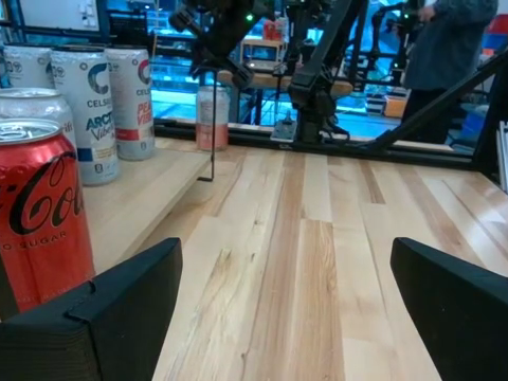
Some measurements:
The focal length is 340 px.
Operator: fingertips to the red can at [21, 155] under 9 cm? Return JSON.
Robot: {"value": false}
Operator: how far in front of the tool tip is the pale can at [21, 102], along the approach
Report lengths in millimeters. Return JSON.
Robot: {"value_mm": 201}
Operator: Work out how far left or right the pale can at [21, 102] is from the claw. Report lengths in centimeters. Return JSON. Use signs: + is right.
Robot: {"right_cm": -21.1}
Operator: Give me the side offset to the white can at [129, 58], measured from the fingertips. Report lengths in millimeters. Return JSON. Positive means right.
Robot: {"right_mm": -169}
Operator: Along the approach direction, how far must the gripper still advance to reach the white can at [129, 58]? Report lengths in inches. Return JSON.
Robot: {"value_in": 14.2}
